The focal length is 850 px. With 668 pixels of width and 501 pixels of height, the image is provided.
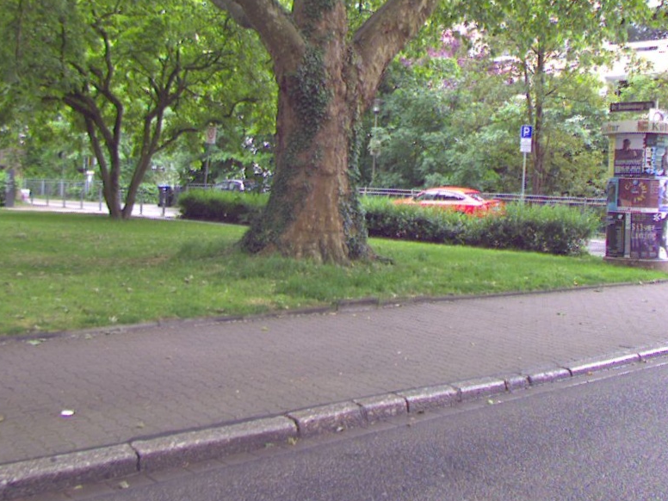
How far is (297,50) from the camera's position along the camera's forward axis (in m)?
11.7

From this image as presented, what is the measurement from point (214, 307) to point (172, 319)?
689 mm

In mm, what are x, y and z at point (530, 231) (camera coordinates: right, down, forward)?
(4909, -471, 21690)

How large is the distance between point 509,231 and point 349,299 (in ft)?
40.2

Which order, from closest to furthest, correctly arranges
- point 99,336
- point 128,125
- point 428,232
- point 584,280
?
point 99,336 < point 584,280 < point 428,232 < point 128,125

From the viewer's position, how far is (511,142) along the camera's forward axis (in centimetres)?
3325

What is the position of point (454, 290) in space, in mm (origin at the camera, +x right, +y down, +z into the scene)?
(1583, 502, 11508)

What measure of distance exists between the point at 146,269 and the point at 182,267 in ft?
1.59

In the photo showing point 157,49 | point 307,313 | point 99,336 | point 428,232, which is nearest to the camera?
point 99,336

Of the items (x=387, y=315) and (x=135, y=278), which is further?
(x=135, y=278)

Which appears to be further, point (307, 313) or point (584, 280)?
point (584, 280)

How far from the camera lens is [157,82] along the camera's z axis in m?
29.3

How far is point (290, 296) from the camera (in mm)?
9844

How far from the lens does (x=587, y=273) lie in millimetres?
14486

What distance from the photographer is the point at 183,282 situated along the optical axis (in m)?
10.3

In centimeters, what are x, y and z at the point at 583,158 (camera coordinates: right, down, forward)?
(1012, -363, 3524)

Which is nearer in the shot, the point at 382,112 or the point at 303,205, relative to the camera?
the point at 303,205

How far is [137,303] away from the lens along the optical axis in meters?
8.82

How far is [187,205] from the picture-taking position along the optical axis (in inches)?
1173

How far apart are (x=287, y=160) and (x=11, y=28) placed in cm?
895

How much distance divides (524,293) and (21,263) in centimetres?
701

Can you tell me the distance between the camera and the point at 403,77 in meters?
36.3

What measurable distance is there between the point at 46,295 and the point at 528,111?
2629 centimetres
